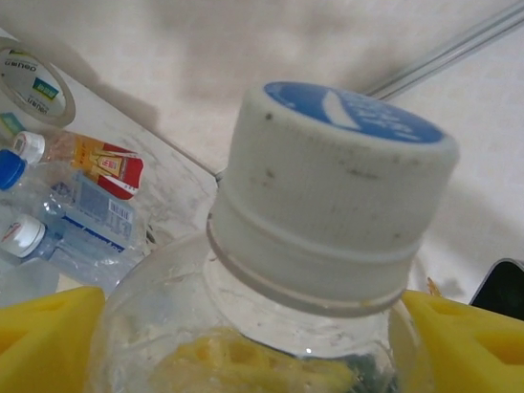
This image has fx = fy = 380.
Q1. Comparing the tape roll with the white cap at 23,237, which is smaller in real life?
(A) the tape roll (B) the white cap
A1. B

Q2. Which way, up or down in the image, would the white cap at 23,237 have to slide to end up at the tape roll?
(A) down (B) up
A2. B

